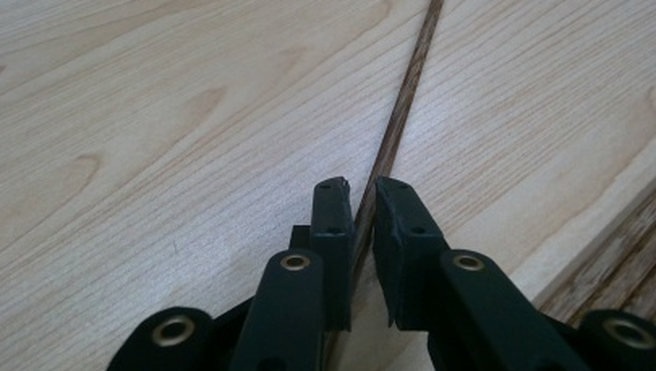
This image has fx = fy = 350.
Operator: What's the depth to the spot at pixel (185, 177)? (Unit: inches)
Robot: 4.8 inches.
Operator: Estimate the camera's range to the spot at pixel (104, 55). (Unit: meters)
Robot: 0.144 meters.
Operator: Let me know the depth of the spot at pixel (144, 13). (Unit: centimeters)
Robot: 15.4 centimeters.
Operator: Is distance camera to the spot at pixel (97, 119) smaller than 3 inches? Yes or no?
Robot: No.
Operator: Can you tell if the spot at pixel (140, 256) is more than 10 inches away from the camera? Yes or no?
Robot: No.
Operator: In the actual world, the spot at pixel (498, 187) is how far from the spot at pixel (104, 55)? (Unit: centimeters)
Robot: 16.1 centimeters.
